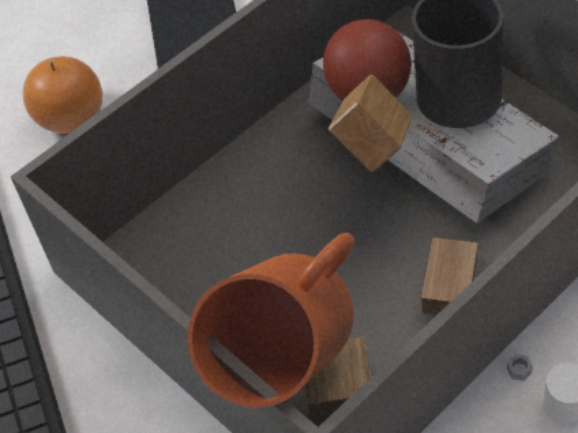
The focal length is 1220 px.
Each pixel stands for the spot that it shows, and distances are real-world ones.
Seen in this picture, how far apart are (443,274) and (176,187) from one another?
0.772ft

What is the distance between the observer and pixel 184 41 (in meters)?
1.08

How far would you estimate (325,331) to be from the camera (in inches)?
29.00

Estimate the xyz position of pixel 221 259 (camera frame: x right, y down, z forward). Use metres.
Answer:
(-0.052, 0.033, 0.947)

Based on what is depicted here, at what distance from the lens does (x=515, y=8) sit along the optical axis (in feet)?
3.21

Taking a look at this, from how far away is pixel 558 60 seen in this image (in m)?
0.98

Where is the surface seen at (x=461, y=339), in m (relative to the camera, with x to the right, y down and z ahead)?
(0.114, 0.081, 0.799)

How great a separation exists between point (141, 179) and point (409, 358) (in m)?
0.30

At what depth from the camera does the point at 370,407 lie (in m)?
0.75

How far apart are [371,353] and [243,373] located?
16.0 cm

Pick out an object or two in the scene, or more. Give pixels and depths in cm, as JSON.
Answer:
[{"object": "mug", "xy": [274, 323], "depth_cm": 82.9}, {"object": "block", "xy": [371, 123], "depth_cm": 84.0}]

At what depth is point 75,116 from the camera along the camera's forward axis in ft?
3.30

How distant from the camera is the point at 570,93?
0.99 meters

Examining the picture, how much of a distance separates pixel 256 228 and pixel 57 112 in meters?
0.19

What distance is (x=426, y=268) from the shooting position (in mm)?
924
